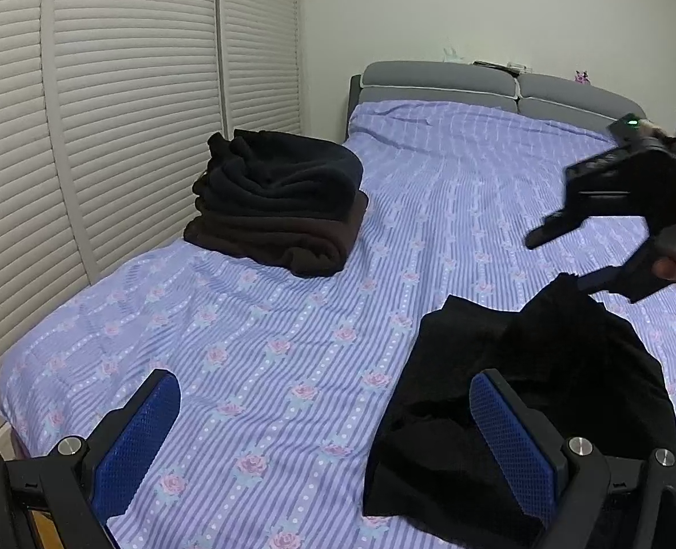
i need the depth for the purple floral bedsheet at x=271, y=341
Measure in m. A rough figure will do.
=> The depth is 0.36 m.
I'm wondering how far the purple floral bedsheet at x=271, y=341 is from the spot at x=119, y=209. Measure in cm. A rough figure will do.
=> About 100 cm.
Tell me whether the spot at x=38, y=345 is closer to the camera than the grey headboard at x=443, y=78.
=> yes
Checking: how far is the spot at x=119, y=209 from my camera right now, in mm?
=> About 1027 mm.
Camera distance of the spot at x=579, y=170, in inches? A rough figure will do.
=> 7 in from the camera.
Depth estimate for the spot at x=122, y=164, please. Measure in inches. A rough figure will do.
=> I'd estimate 39 in.
